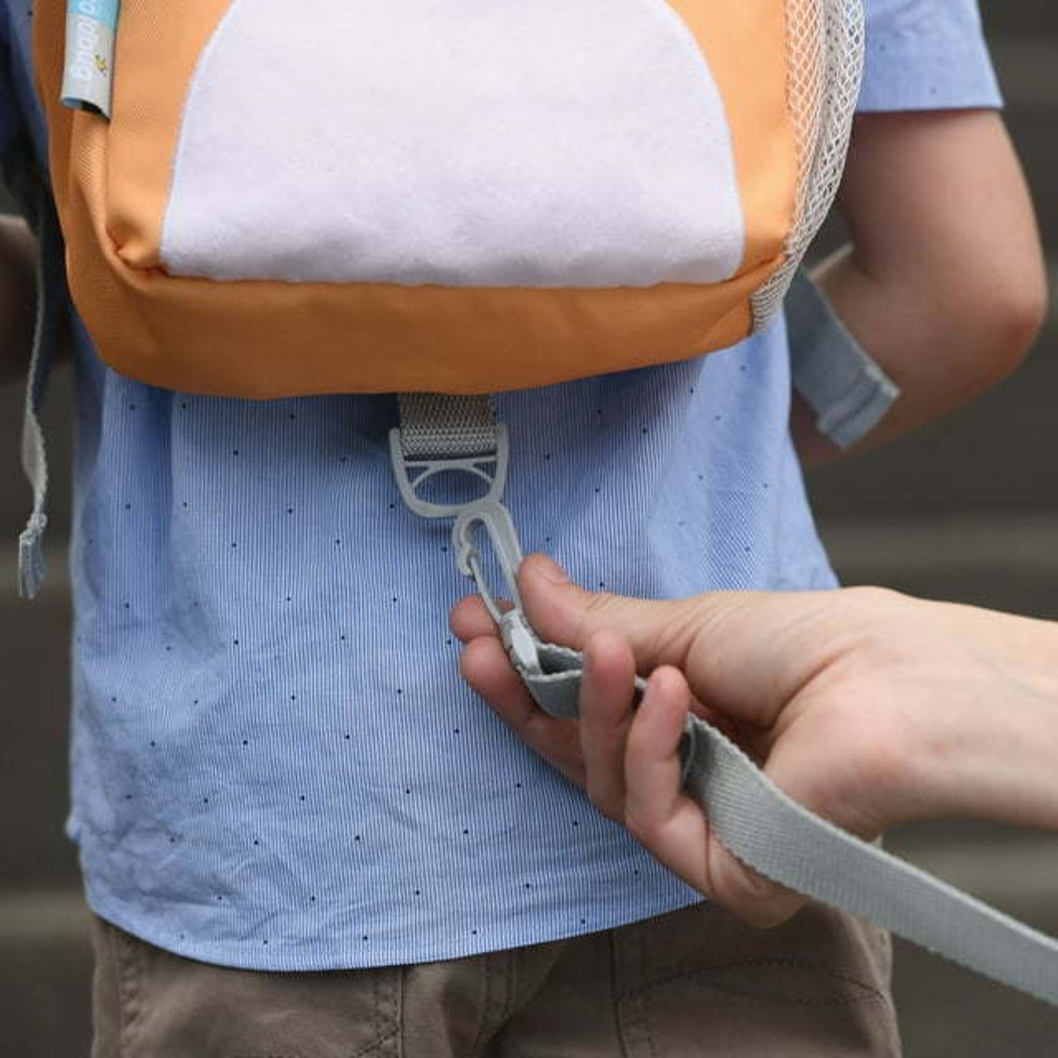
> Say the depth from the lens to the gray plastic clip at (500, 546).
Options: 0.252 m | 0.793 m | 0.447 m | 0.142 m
0.793 m
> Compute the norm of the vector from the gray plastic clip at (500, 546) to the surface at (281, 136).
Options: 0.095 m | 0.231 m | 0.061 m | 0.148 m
0.148 m
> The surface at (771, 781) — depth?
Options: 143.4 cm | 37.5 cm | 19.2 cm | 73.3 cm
73.3 cm
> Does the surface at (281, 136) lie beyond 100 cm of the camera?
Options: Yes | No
No
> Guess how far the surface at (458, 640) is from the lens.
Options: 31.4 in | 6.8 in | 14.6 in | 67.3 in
31.4 in
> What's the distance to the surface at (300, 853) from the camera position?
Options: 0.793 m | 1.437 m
0.793 m
